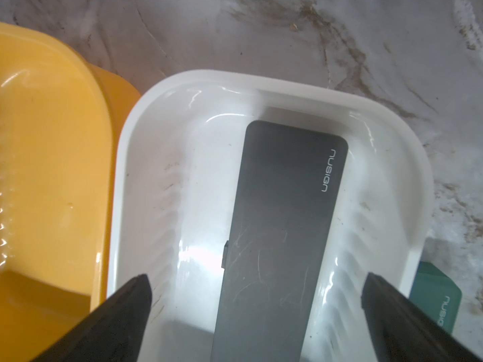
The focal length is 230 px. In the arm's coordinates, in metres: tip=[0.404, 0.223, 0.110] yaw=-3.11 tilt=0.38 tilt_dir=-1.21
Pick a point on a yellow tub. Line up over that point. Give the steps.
Yellow tub: pixel (9, 168)
Going straight down, the gripper lands at: (270, 226)
Offset right in the image: about -0.234 m
Offset up in the image: about 0.028 m
Image right, in the arm's axes = (cos(yaw), sin(yaw)) = (cos(-3.11), sin(-3.11)) = (-1.000, -0.032)
Image up, in the arm's axes = (-sin(yaw), cos(yaw)) = (0.032, -1.000)
Move = offset right * image right + offset up * image up = -0.234 * (-1.000, -0.032) + 0.028 * (0.032, -1.000) = (0.235, -0.021) m
New position = tip + move = (0.404, 0.223) + (0.235, -0.021) = (0.639, 0.202) m
Length of the move = sqrt(0.235^2 + (-0.021)^2) = 0.236 m
Lined up before moving (within 0.02 m)? 0.236 >= 0.02, so no
